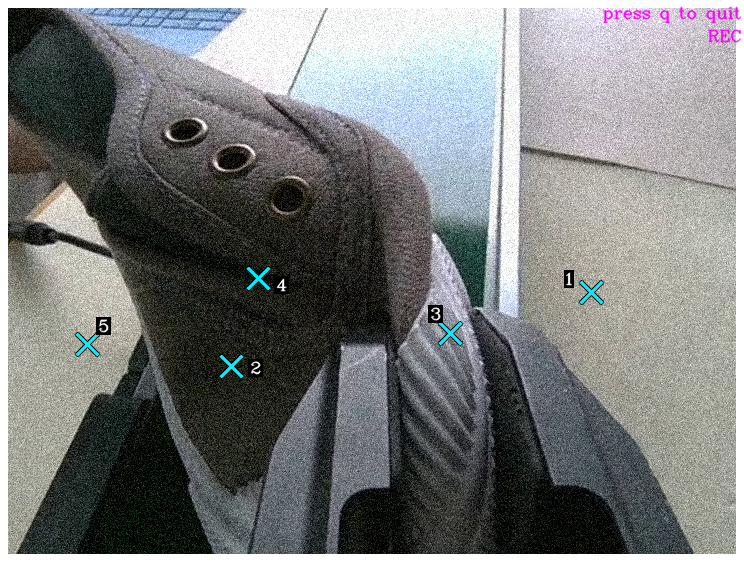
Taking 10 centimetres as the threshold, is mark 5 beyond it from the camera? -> yes
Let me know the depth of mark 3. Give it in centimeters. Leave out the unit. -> 8.0
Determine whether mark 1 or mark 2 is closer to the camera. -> mark 2
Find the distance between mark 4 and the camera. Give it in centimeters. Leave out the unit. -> 9.7
